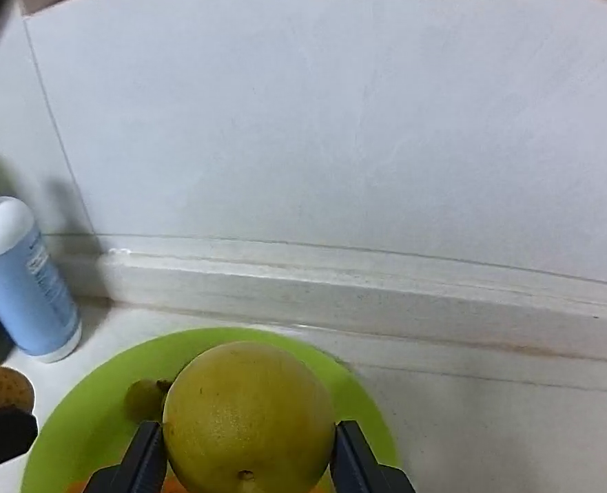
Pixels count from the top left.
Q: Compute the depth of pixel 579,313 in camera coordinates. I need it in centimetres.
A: About 25.7 cm
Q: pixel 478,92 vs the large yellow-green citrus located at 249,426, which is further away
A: Pixel 478,92
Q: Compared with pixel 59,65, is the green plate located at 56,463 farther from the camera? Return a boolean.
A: False
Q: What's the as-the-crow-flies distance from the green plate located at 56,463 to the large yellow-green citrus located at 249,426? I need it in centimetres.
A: About 19.3 cm
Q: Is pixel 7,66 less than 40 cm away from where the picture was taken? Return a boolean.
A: True
